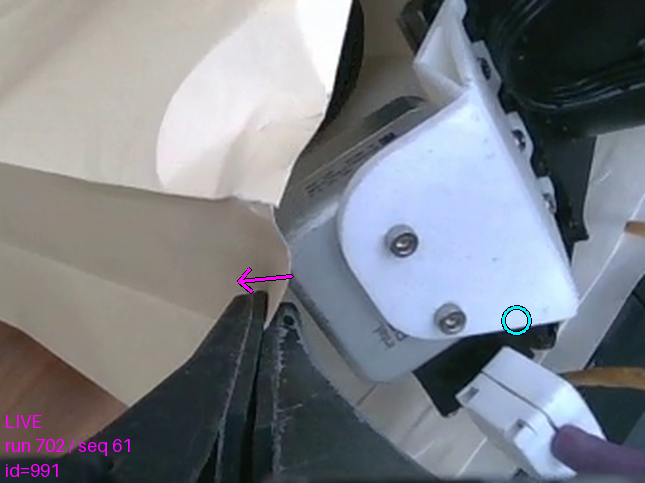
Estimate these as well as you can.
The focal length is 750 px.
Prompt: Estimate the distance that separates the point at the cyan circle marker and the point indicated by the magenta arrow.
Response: 5.5cm

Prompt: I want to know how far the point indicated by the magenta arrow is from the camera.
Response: 15.5cm

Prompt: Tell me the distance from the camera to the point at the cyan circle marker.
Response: 13.7cm

